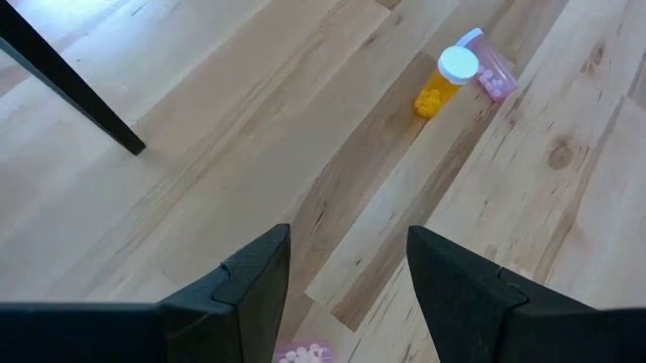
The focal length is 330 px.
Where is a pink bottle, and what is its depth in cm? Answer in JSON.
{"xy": [497, 80], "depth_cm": 29.0}
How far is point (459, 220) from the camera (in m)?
0.258
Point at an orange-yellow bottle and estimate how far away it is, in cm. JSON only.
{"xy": [456, 71], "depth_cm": 22.4}
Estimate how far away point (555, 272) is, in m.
0.254
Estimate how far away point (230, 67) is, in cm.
27.5
